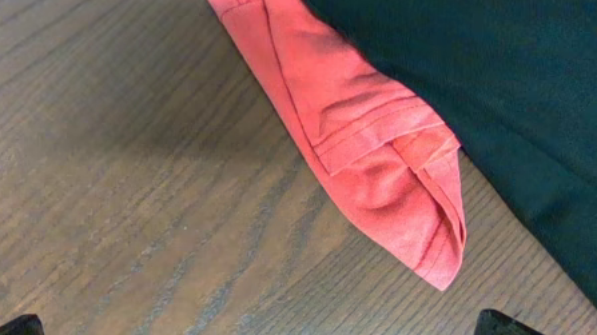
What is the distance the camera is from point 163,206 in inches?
9.12

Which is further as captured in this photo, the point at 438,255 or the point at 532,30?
the point at 532,30

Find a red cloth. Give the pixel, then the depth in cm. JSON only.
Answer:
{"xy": [358, 139], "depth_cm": 22.1}

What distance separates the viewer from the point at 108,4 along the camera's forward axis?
253mm

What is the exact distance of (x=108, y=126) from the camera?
23.9 centimetres

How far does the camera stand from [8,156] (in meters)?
0.234

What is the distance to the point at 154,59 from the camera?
0.248 metres

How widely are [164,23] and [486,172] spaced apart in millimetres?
197

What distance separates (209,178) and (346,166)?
2.93 inches

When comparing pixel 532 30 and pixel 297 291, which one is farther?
pixel 532 30

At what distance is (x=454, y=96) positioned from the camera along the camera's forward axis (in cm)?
22.8

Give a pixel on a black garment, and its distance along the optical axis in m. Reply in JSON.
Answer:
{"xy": [526, 72], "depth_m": 0.240}

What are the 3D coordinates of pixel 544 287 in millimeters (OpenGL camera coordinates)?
(124, -61, -229)

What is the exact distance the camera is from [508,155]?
0.766 ft

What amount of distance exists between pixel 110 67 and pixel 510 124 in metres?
0.221

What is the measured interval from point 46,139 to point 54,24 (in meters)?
0.071

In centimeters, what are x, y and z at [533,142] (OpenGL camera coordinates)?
(11.9, 1.3, -23.5)

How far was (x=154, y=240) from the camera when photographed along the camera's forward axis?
0.228m
